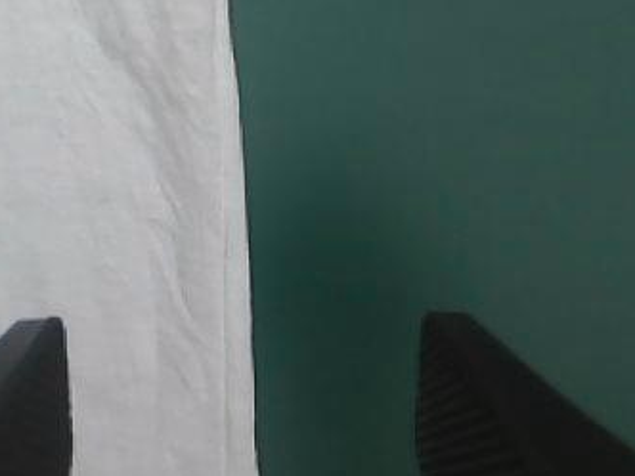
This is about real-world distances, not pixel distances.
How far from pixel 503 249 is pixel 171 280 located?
98mm

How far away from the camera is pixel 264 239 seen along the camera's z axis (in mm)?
285

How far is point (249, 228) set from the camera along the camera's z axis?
285 mm

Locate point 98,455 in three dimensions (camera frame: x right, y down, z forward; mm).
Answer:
(-64, 63, 280)

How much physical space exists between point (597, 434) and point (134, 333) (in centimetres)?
20.4

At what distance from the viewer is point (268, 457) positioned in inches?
11.31

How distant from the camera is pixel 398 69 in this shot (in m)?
0.28

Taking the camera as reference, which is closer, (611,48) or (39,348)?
(39,348)

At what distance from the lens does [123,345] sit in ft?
0.92

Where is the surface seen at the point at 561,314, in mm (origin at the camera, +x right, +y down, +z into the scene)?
(70, 21, 287)

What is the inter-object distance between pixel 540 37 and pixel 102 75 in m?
0.13

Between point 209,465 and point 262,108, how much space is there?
106 mm

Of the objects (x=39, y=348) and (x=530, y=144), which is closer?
(x=39, y=348)

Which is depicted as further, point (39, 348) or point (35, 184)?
point (35, 184)

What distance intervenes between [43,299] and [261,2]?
0.366 ft

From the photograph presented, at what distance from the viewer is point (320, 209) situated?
0.28 m

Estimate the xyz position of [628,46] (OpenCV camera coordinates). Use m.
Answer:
(0.090, -0.056, 0.284)

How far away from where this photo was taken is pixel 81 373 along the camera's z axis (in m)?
0.28

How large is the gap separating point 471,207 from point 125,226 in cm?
10.3

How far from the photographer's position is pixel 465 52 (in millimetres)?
284

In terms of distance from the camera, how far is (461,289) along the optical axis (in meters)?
0.29
